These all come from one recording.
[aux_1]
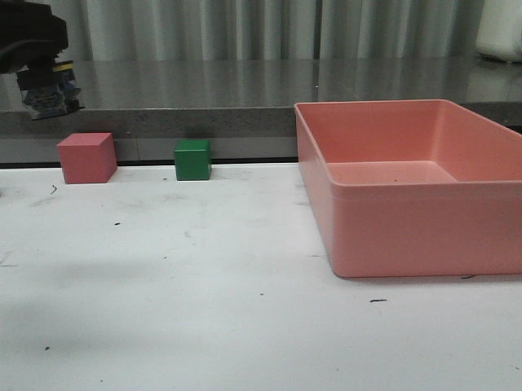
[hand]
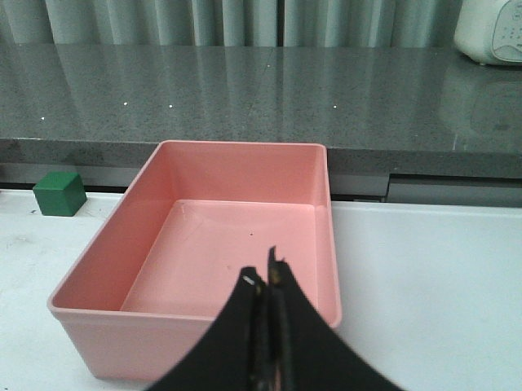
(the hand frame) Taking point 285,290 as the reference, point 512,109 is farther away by 23.6 inches.
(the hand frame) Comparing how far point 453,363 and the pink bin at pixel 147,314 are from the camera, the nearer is the pink bin at pixel 147,314.
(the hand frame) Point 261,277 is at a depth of 4.1 inches.
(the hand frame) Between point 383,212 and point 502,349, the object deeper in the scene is point 383,212.
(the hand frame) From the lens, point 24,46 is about 45.3 inches away.
